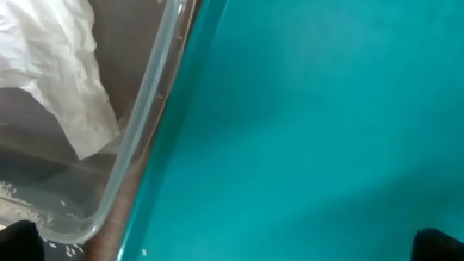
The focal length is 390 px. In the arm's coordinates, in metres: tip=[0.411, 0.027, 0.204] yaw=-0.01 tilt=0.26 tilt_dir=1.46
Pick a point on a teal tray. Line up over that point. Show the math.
Teal tray: at (387, 97)
Spot straight below the gripper: (218, 95)
Offset right in the image ≈ 0.130 m
Offset up in the image ≈ 0.000 m
Image right, in the arm's axes = (cos(yaw), sin(yaw)) = (cos(-0.01), sin(-0.01)) = (1.000, -0.010)
Image up, in the arm's axes = (-sin(yaw), cos(yaw)) = (0.010, 1.000)
Move = offset right × image right + offset up × image up = 0.130 × (1.000, -0.010) + 0.000 × (0.010, 1.000) = (0.130, -0.001) m
Target = tip + move = (0.411, 0.027) + (0.130, -0.001) = (0.541, 0.026) m
Length of the move = √(0.130² + (-0.001)²) = 0.130 m
Lined up to begin with (within 0.02 m)? 0.130 ≥ 0.02, so no
